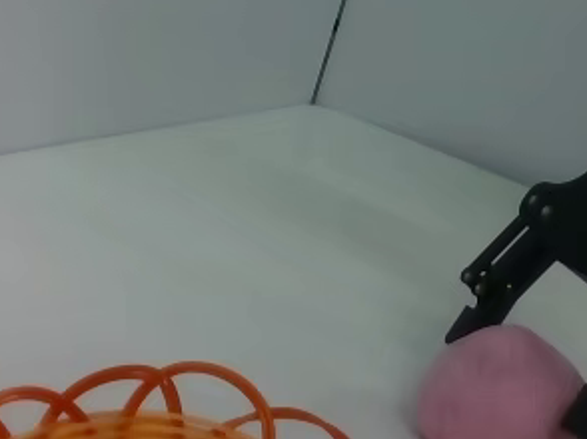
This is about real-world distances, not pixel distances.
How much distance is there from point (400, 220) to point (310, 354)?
22.1cm

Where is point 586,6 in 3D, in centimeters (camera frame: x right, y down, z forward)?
(20.5, -15.0, 85.2)

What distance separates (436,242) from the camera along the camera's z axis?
704 millimetres

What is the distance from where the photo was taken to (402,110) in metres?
0.92

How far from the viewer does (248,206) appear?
0.67 m

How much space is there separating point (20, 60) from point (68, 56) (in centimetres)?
3.7

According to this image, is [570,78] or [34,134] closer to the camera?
[34,134]

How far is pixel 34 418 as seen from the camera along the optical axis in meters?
0.41

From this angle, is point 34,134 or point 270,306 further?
point 34,134

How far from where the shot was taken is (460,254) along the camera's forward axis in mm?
692

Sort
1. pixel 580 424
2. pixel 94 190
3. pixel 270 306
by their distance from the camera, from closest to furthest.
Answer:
pixel 580 424, pixel 270 306, pixel 94 190

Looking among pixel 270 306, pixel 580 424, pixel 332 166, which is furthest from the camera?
pixel 332 166

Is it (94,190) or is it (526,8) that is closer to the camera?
(94,190)

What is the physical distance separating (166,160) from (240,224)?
0.09 metres

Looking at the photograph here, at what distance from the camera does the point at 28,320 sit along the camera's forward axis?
0.47 m

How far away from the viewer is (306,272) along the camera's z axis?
60.1cm

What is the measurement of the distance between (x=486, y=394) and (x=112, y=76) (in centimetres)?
33.7

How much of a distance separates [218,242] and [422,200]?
8.25 inches

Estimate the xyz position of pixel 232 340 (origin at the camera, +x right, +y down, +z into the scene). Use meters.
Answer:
(-0.025, 0.050, 0.508)

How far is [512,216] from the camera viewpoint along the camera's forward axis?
79.8cm

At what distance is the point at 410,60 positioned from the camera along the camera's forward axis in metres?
0.91

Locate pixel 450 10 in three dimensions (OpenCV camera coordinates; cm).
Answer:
(11.6, -15.4, 89.3)

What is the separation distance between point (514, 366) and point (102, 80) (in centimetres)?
33.4
